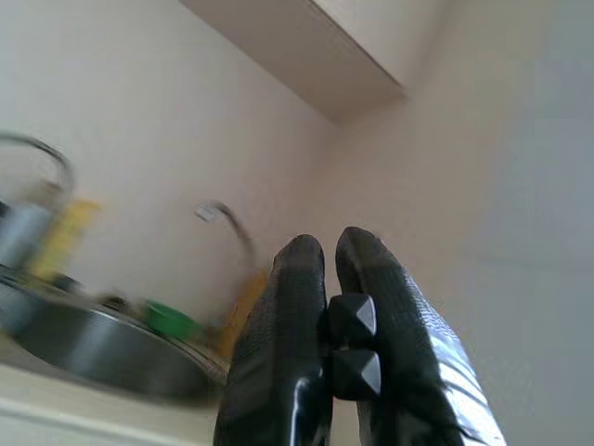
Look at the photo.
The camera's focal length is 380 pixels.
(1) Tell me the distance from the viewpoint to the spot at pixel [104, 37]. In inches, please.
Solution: Somewhere near 34.0 in.
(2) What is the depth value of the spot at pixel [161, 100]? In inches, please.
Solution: Close to 36.2 in.
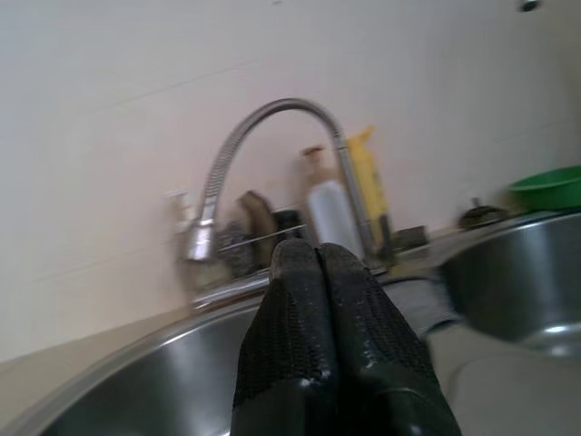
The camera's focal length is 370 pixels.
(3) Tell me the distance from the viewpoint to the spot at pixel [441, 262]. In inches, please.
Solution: Somewhere near 18.7 in.
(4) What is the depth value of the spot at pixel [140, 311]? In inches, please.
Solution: Close to 23.2 in.
